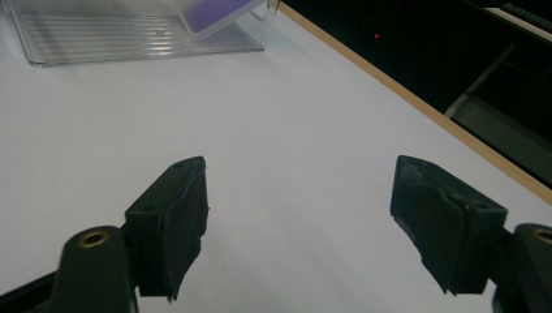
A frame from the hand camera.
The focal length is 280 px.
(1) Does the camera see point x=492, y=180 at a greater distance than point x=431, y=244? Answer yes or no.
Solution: Yes.
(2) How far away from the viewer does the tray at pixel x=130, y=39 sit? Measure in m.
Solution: Around 0.300 meters.
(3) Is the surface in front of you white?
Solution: Yes, the surface is white.
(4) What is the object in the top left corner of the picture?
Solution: It is a clear, see-through tray with ridges.
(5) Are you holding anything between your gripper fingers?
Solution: No, there is nothing between my gripper fingers.
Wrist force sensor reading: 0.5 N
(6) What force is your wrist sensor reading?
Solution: 0.5 N
